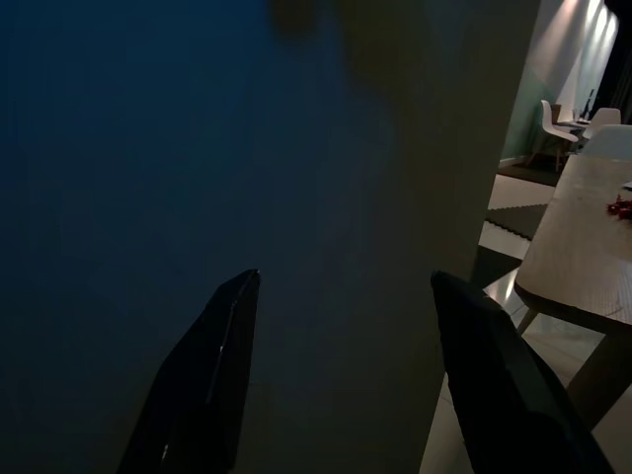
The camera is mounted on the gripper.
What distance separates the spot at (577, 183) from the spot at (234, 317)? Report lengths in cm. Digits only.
96.2
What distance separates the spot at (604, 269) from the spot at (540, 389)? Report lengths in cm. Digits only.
53.5
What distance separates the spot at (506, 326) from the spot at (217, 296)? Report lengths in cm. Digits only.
6.2
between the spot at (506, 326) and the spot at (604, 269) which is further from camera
spot at (604, 269)
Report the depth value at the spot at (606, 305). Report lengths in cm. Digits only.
41.5
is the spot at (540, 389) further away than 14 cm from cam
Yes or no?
No
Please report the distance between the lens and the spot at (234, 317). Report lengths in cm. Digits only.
8.3
